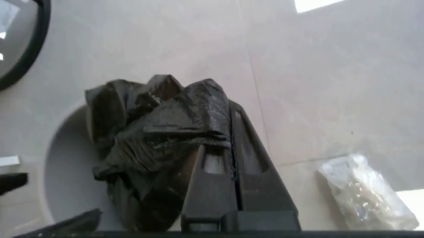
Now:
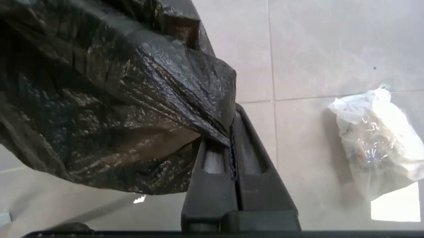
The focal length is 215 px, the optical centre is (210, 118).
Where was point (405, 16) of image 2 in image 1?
[368, 90]
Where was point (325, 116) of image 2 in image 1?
[318, 176]
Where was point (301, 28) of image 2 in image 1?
[286, 103]
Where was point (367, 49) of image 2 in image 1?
[343, 117]
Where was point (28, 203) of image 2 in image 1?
out of view
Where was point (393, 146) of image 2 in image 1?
[377, 205]
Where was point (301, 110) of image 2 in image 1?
[296, 172]
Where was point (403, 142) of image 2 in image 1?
[385, 201]
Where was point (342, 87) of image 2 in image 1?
[328, 150]
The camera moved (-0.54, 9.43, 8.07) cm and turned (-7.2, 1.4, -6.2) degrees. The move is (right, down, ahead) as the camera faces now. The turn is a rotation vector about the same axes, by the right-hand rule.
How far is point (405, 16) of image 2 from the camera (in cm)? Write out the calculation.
In image 1: (368, 90)
Lens distortion: small
With the camera's turn undone = (368, 90) rotated by (7.2, -1.4, 6.2) degrees = (367, 80)
Disparity in y = 80 - 16 = 64 px
Pixels from centre = 80 - 118 = -38 px
Depth = (focal length * move down - pixels from centre * move ahead) / disparity = (215 * 9.43 - (-38) * 8.07) / 64 = (2027.45 - (-306.66)) / 64 = 2334.11 / 64 = 36.5 cm
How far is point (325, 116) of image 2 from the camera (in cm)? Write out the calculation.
In image 1: (318, 176)
Lens distortion: small
With the camera's turn undone = (318, 176) rotated by (7.2, -1.4, 6.2) degrees = (303, 158)
Disparity in y = 158 - 116 = 42 px
Pixels from centre = 158 - 118 = 40 px
Depth = (focal length * move down - pixels from centre * move ahead) / disparity = (215 * 9.43 - 40 * 8.07) / 42 = (2027.45 - 322.8) / 42 = 1704.65 / 42 = 40.6 cm
